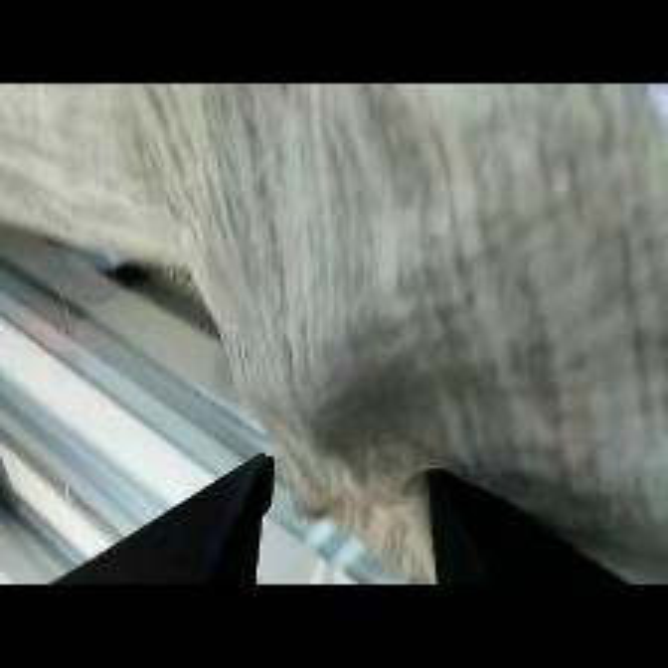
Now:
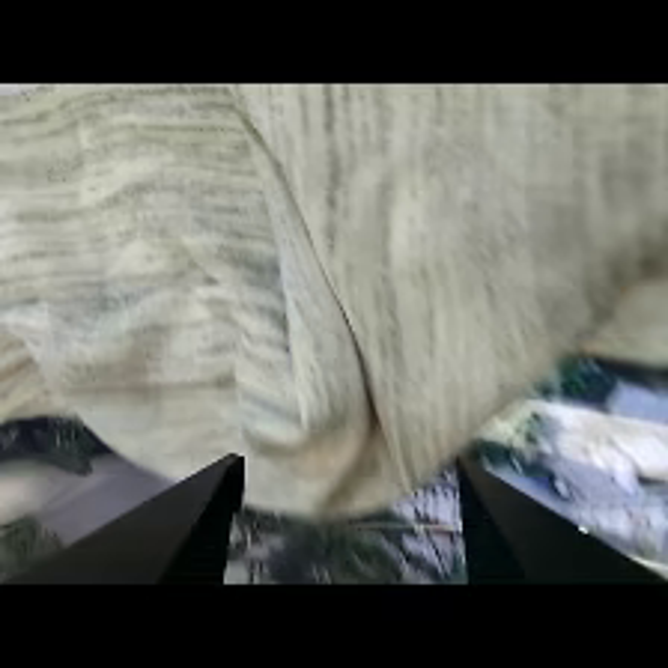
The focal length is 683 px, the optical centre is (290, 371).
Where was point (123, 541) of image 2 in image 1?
on the gripper
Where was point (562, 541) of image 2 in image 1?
on the gripper
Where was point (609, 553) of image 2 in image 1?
on the gripper
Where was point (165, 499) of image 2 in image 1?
on the gripper
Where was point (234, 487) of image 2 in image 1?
on the gripper
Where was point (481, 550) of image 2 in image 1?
on the gripper
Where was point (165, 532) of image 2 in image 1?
on the gripper
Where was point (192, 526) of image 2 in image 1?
on the gripper
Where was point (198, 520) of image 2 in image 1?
on the gripper
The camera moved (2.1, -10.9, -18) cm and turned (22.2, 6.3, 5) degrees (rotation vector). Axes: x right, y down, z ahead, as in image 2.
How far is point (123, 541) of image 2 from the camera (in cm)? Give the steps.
Match in image 1: it moves with the camera, so can't triangulate
Estimated depth ~ 11.7 cm
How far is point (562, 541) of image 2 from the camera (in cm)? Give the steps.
Match in image 1: it moves with the camera, so can't triangulate
Estimated depth ~ 11.7 cm
